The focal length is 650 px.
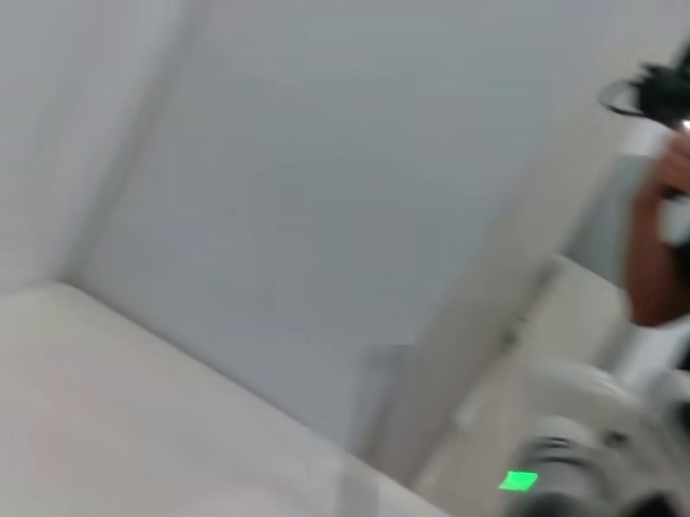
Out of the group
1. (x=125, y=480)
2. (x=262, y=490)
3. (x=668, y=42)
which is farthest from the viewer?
(x=668, y=42)

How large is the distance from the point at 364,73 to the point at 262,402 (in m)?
0.385

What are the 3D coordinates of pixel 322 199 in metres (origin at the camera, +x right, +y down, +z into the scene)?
(-0.017, -0.069, 0.730)

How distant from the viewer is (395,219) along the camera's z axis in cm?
72.8

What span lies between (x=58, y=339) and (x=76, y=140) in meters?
0.190

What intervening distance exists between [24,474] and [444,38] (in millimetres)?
562

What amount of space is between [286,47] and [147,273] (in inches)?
11.68

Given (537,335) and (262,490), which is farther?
(537,335)

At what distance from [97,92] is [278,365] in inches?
13.70

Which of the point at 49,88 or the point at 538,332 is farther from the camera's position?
the point at 538,332

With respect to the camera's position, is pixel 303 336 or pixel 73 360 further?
pixel 303 336

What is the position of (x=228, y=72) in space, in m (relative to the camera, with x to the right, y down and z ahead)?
(-0.120, -0.207, 0.720)

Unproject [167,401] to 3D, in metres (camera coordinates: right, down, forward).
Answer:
(-0.165, 0.136, 0.639)

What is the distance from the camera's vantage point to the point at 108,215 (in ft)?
2.460

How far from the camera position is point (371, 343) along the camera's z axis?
29.34 inches

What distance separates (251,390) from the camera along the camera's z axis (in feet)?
2.491

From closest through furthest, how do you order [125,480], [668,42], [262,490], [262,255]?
1. [125,480]
2. [262,490]
3. [262,255]
4. [668,42]

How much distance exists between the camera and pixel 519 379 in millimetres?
1664

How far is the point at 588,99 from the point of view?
1505mm

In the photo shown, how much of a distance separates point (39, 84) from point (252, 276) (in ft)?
1.007

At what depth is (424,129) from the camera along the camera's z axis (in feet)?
2.344

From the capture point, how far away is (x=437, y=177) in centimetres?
72.0

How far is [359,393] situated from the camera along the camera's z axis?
2.469 feet
